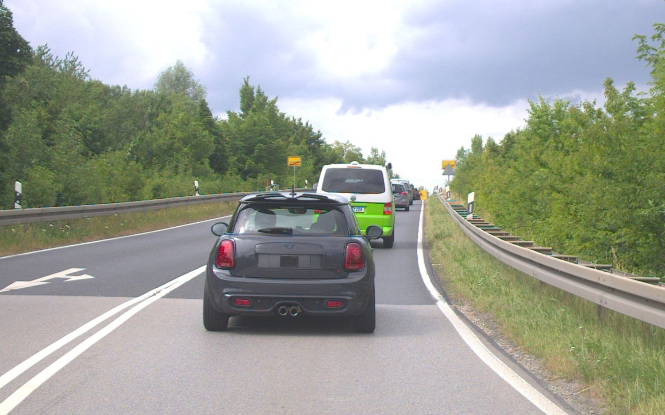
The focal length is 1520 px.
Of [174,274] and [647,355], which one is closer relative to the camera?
[647,355]

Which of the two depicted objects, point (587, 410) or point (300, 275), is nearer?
point (587, 410)

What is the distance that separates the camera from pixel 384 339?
48.1 feet

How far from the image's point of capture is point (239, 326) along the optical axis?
1514 cm

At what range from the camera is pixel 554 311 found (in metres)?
16.1

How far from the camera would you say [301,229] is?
47.8ft

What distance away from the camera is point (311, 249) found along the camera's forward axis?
47.7 ft

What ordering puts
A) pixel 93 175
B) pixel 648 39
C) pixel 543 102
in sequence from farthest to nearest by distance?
pixel 543 102
pixel 93 175
pixel 648 39

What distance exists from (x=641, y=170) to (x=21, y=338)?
802 cm

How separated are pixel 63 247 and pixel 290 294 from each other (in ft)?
54.4

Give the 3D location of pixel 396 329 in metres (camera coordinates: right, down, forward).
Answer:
(0.66, 1.27, 15.76)

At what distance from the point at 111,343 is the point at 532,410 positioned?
206 inches

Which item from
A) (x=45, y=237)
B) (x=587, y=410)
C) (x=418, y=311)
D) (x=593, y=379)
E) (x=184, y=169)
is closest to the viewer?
(x=587, y=410)

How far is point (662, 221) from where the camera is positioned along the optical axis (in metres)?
18.0

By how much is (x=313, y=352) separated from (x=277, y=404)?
3.25 metres

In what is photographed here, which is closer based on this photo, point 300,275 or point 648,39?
point 300,275

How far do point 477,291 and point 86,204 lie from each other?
23.3 meters

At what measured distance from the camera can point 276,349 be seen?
1391cm

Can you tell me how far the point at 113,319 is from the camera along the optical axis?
16.4 m

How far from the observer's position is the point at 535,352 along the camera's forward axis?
1385 centimetres

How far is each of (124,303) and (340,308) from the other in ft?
14.8

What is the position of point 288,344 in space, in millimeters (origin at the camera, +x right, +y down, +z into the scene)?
(-420, 1288, 14375)

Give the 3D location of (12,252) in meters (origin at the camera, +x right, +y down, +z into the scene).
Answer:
(-5.90, 0.83, 28.01)
